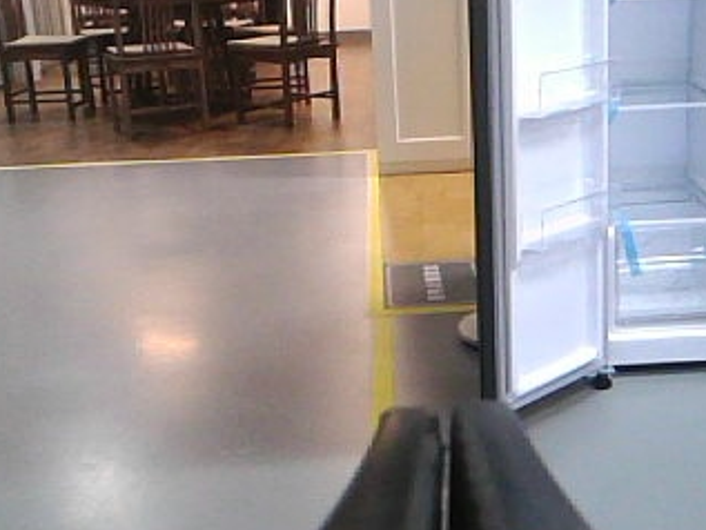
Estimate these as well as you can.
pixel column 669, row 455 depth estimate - 6.9 feet
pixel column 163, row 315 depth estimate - 10.3 feet
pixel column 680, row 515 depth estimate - 6.2 feet
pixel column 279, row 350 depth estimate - 9.2 feet
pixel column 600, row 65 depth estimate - 7.1 feet
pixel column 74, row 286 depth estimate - 11.4 feet
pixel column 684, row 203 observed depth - 9.1 feet
